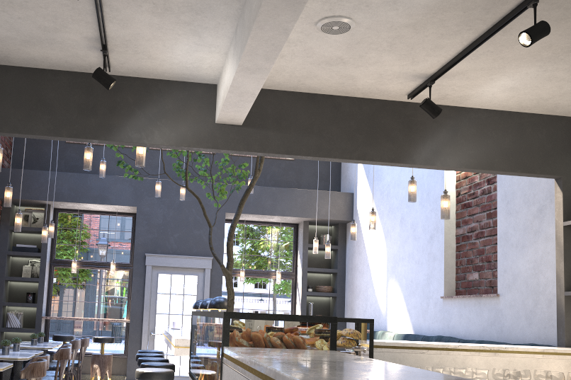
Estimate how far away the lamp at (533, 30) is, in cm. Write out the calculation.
Edge pixels: (532, 4), (548, 34)
True size ≈ 17.8 cm
Size in pixels = sqrt((548 - 532)^2 + (34 - 4)^2) = 34 px
Focal length ≈ 630 px
Distance = focal length * true size / size in pixels = 630 * 17.8 / 34 = 329.8 cm
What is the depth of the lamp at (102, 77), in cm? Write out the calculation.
Edge pixels: (95, 70), (112, 86)
True size ≈ 15.9 cm
Size in pixels = sqrt((112 - 95)^2 + (86 - 70)^2) = 23 px
Distance = focal length * true size / size in pixels = 630 * 15.9 / 23 = 435.5 cm
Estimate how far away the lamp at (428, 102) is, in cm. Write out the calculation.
Edge pixels: (428, 83), (440, 113)
True size ≈ 22.6 cm
Size in pixels = sqrt((440 - 428)^2 + (113 - 83)^2) = 32 px
Distance = focal length * true size / size in pixels = 630 * 22.6 / 32 = 444.9 cm
